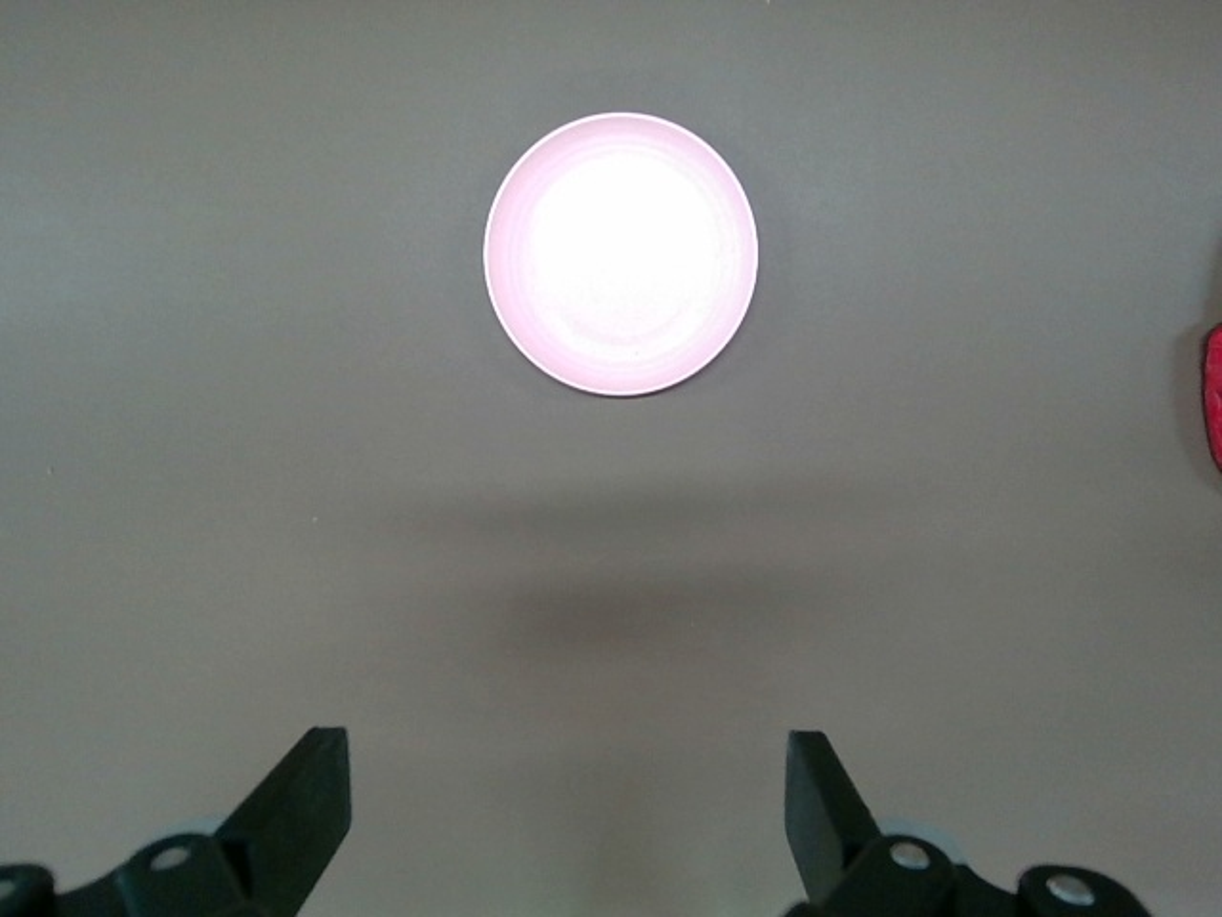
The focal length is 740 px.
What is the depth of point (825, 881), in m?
0.122
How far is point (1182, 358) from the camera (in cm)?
55.1
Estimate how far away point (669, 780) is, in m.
0.629
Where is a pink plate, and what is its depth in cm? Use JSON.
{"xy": [621, 249], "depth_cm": 54.9}
